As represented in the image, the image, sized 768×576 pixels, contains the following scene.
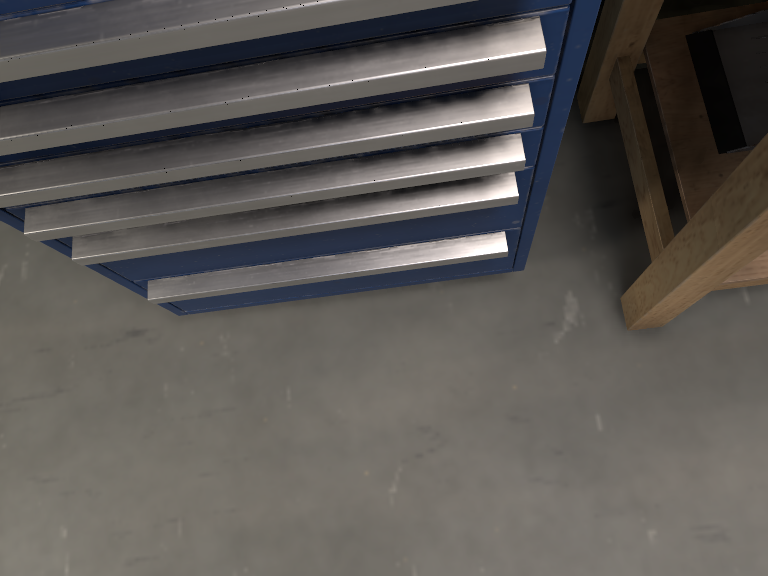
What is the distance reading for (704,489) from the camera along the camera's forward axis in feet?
3.791

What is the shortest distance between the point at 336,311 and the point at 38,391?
67.8cm

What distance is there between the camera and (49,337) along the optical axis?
55.38 inches

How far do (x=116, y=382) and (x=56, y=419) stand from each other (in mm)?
149

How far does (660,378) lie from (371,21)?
3.224 feet

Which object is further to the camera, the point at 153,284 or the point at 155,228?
the point at 153,284

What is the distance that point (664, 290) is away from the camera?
1.009 m

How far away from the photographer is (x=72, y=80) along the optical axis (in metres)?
0.531

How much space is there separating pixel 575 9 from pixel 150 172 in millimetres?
420

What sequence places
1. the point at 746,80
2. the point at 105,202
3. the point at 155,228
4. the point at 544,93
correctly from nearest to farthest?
the point at 544,93 → the point at 105,202 → the point at 155,228 → the point at 746,80

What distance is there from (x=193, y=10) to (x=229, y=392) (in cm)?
99.0

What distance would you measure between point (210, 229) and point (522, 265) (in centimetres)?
58.8

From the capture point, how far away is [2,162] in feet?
2.129

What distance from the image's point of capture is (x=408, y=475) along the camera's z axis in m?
1.228

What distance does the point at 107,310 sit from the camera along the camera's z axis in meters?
1.407

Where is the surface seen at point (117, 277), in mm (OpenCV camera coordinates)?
(-424, -17, 1000)

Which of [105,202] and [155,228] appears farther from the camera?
[155,228]

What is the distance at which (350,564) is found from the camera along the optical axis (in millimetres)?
1196

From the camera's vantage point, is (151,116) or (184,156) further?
(184,156)

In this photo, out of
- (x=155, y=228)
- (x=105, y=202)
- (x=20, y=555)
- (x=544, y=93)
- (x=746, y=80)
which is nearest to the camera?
(x=544, y=93)

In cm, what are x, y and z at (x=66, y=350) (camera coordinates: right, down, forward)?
(-70.3, 13.8, 139.3)

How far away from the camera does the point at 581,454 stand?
1.199 meters

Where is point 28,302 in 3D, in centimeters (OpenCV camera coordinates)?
(-81.3, 3.3, 143.7)
